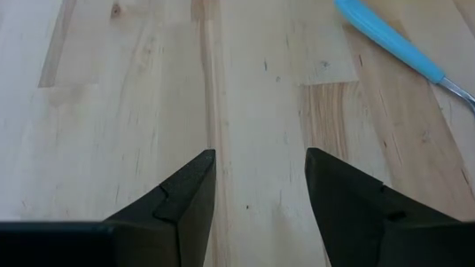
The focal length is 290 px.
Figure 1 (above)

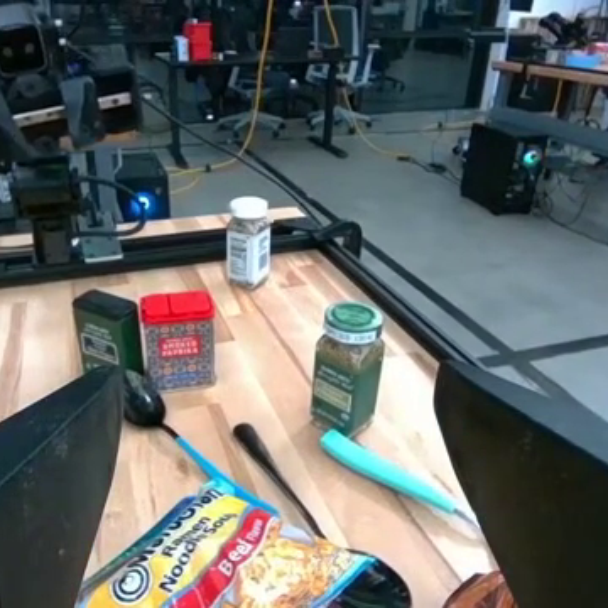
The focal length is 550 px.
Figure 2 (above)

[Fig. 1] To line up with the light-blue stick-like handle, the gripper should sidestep right.
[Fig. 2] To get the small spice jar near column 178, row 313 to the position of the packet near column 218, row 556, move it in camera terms 4.3 centimeters right, 13.0 centimeters down and 18.2 centimeters back.
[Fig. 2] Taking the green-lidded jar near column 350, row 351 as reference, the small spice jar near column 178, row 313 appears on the left side in the photo.
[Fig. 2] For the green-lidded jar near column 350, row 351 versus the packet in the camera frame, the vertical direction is up.
